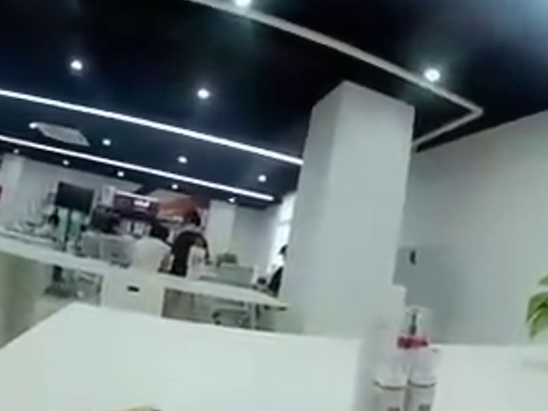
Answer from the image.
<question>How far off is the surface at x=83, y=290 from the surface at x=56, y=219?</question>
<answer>approx. 4.3ft</answer>
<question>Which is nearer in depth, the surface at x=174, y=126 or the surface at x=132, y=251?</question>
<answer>the surface at x=132, y=251</answer>
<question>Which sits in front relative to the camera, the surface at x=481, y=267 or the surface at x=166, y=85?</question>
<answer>the surface at x=481, y=267</answer>
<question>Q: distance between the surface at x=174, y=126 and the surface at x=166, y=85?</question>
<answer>approx. 3.0ft</answer>
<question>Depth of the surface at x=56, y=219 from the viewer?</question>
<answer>approx. 17.3ft</answer>
